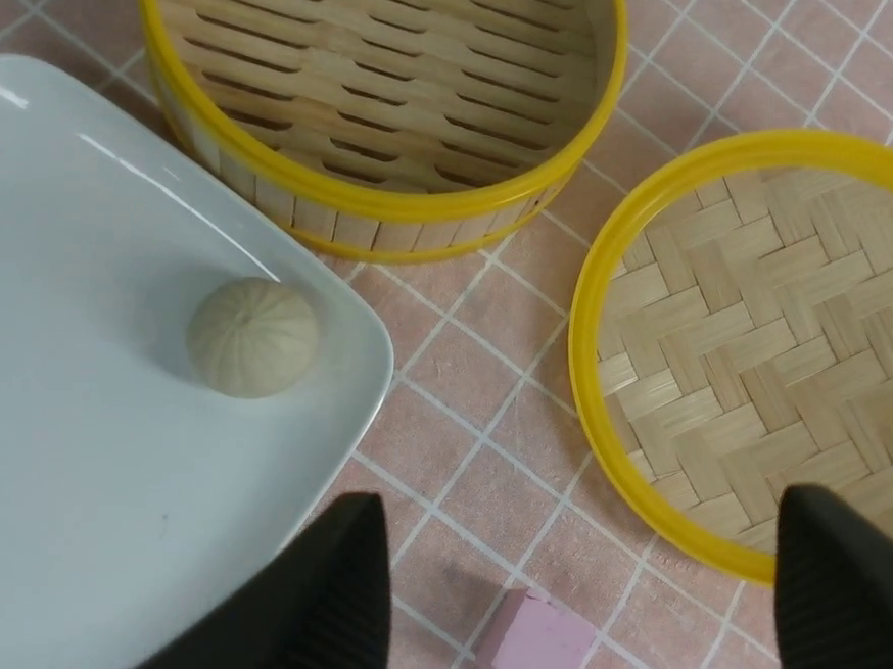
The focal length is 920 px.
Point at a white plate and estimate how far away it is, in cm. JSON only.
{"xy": [88, 488], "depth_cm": 38.5}
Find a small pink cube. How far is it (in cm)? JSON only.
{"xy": [537, 634], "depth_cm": 38.6}
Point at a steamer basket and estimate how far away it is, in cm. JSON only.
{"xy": [387, 67], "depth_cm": 45.9}
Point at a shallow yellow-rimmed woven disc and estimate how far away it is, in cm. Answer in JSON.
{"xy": [805, 330], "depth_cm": 47.5}
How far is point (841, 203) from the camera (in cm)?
47.8
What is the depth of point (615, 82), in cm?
44.4
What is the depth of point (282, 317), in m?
0.389
